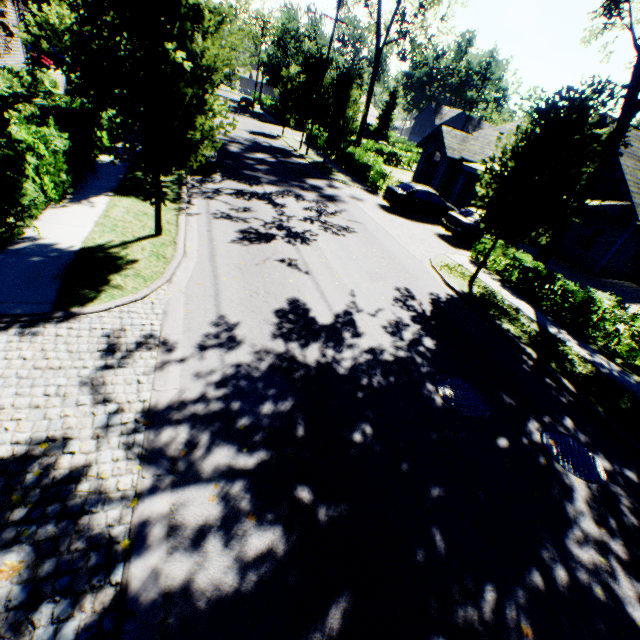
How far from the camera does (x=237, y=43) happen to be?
6.66m

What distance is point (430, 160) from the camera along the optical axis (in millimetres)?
30547

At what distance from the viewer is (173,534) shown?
338 centimetres

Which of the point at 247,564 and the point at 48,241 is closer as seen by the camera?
the point at 247,564

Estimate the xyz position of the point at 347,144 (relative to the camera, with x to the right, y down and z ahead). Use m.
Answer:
(2.41, -15.36, 28.02)

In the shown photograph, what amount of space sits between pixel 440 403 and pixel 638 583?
334 centimetres

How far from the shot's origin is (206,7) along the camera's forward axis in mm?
6453

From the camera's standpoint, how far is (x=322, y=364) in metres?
6.22

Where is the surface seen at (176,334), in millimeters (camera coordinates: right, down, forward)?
(-2610, 264, 5820)

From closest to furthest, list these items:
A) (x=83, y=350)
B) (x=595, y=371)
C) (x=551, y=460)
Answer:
(x=83, y=350), (x=551, y=460), (x=595, y=371)

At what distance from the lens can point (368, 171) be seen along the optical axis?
23.2 metres

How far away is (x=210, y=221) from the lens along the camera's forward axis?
10625 millimetres

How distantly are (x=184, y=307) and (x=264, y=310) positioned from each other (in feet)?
5.44

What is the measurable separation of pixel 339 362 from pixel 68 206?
27.7ft

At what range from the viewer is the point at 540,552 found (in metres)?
4.30

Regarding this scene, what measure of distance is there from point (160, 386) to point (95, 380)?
0.86 meters

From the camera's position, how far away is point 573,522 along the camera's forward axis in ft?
15.8

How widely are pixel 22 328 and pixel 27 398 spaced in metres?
1.53

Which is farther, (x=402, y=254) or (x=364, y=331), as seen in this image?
(x=402, y=254)

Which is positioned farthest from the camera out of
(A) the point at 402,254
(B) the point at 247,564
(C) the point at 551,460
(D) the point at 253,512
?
(A) the point at 402,254

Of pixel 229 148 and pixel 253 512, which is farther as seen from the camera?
pixel 229 148

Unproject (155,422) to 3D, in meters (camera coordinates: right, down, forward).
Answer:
(-2.22, 1.39, 4.33)

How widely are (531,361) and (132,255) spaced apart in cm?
1045
